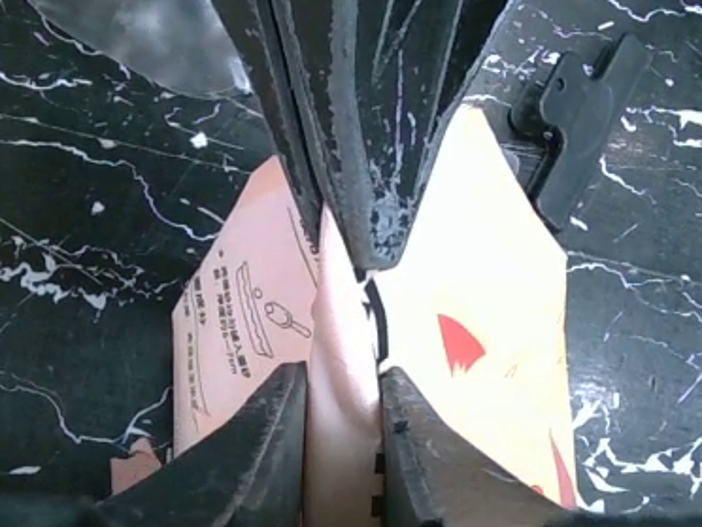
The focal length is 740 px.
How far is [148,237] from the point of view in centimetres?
29.1

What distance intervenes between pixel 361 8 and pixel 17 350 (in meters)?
0.22

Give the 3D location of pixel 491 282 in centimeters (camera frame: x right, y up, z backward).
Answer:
(3.5, -0.5, -18.2)

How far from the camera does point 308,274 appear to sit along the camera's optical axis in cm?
17.1

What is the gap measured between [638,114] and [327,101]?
0.27 m

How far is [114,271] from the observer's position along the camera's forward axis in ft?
0.94

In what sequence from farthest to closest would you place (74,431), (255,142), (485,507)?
(255,142), (74,431), (485,507)

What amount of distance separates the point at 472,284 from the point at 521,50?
0.644 feet

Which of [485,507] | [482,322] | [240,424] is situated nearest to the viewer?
[485,507]

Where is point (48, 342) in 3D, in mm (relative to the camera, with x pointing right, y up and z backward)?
(-114, -30, -276)

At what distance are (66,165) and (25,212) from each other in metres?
0.03

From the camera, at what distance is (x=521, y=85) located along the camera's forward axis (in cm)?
33.4

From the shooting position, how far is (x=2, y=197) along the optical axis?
28.5cm

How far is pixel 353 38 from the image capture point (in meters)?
0.10

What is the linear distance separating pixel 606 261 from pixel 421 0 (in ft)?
0.76

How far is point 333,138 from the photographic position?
116 mm

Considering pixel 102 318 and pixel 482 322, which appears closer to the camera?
pixel 482 322

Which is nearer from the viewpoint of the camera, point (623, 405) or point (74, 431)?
point (74, 431)

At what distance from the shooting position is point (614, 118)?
1.094 ft

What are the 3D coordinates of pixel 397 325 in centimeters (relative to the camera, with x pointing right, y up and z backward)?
(0.9, -1.3, -15.0)

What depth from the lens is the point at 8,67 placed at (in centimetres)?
29.6

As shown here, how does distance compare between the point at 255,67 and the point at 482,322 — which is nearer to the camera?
the point at 255,67

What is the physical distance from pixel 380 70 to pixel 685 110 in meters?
0.28
